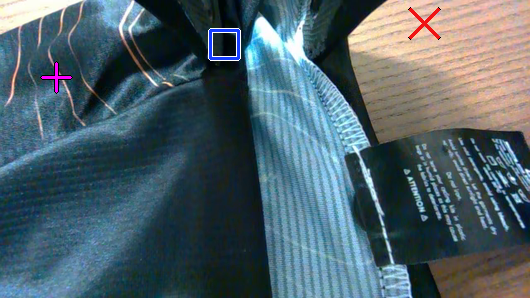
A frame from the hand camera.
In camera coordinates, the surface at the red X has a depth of ten centimetres.
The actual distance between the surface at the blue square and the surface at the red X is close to seven centimetres.
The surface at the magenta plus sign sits ten centimetres from the camera.
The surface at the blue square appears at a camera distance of nine centimetres.
